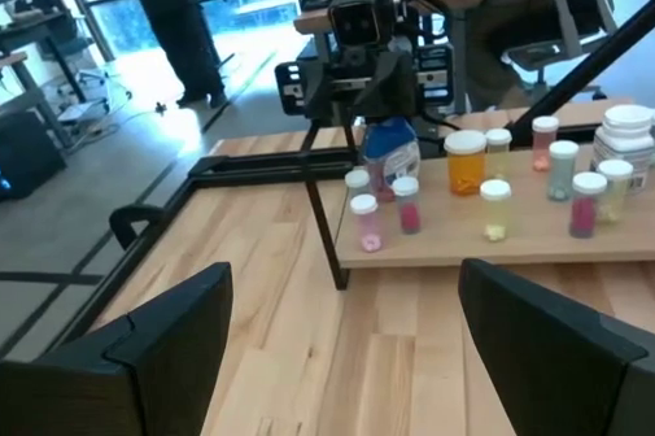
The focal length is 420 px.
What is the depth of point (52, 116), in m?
3.508
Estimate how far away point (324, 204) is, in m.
0.637
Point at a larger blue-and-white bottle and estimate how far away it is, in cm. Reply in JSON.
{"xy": [389, 149], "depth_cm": 48.3}
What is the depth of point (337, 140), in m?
0.787
